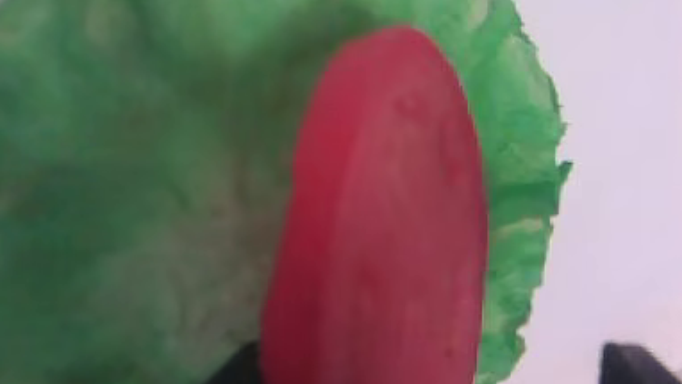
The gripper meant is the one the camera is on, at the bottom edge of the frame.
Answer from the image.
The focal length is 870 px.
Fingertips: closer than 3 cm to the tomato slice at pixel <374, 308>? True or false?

true

